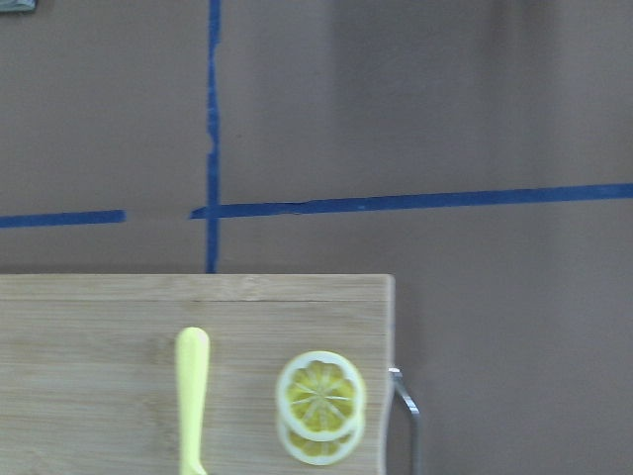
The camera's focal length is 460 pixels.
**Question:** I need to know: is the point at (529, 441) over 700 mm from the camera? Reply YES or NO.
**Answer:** NO

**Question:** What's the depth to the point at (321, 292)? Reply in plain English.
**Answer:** 320 mm or so.

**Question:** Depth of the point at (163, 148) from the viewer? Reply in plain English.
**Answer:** The depth is 358 mm.

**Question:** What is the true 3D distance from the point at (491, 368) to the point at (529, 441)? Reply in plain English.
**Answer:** I get 54 mm.

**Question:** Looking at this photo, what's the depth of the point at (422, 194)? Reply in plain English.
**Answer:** Roughly 327 mm from the viewpoint.

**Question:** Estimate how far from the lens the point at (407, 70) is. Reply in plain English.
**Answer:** 335 mm, roughly.

